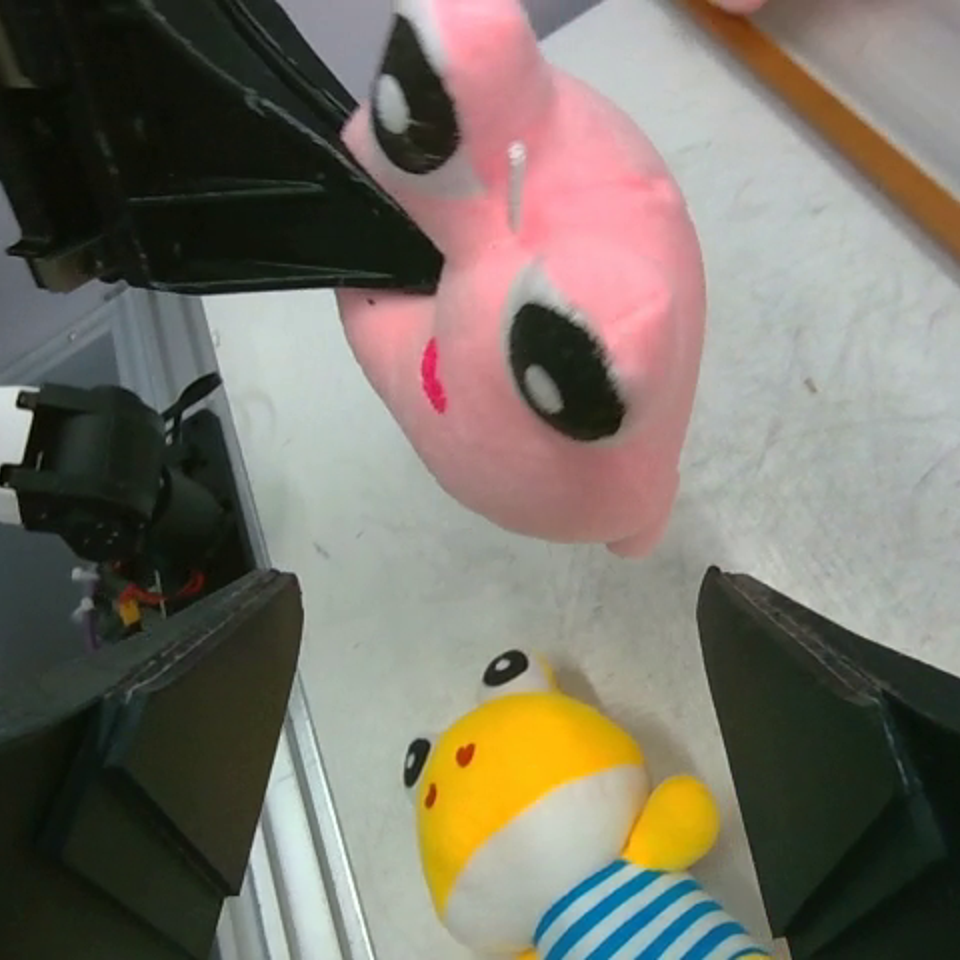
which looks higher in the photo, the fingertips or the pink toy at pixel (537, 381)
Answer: The pink toy at pixel (537, 381).
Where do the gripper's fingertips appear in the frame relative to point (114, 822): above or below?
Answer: Above.
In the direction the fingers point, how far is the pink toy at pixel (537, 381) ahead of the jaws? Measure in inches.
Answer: 0.9 inches.
